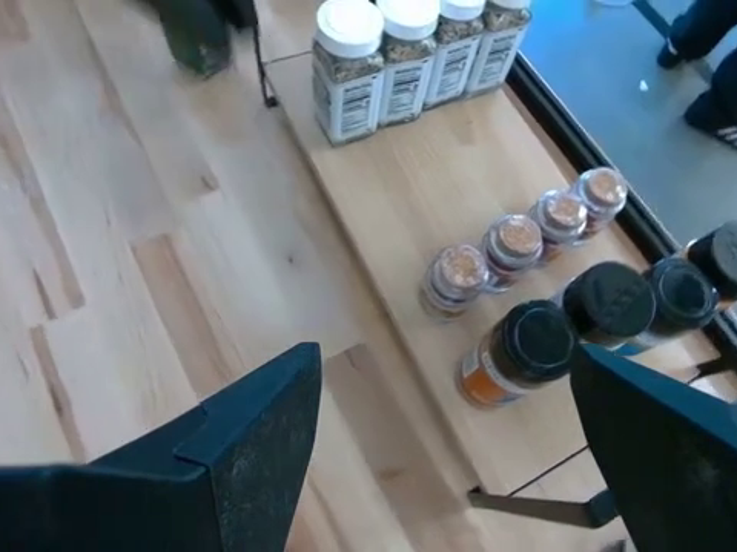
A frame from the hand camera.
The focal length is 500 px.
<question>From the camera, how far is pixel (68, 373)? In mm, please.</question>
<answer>~375 mm</answer>
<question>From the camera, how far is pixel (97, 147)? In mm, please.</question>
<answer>~451 mm</answer>
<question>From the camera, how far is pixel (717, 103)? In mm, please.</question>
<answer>~1451 mm</answer>
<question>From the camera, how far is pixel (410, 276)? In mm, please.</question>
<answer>~379 mm</answer>
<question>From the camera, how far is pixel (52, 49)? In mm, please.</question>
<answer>~490 mm</answer>
